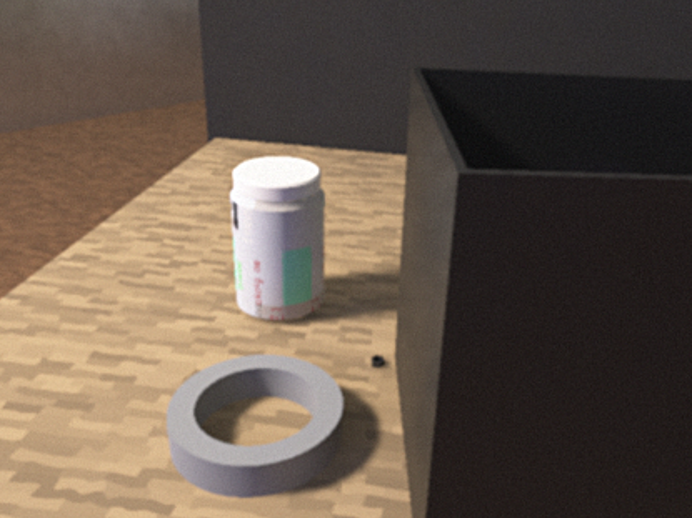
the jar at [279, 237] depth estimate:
52.6 cm
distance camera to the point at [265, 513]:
38.8 cm
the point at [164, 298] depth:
59.8 cm
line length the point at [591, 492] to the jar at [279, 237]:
29.6 cm
